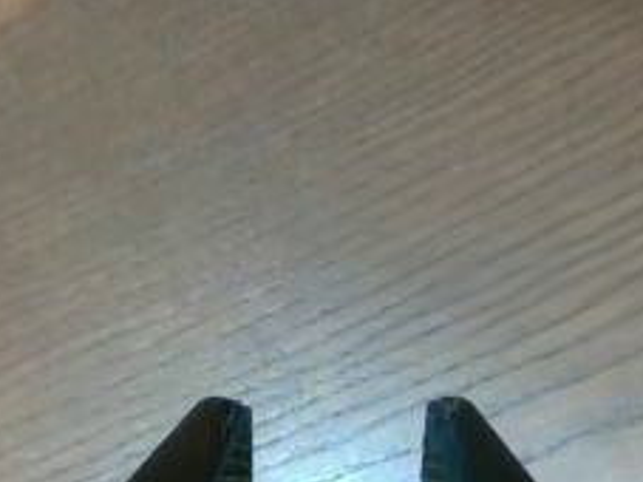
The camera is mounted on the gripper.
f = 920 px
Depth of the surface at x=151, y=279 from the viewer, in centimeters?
25.5
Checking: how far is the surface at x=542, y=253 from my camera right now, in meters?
0.239
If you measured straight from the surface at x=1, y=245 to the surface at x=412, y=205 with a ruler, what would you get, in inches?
4.5
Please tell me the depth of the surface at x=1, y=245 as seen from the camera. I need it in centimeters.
26.0
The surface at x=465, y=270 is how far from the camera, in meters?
0.242
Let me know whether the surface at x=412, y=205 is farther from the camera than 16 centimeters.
Yes
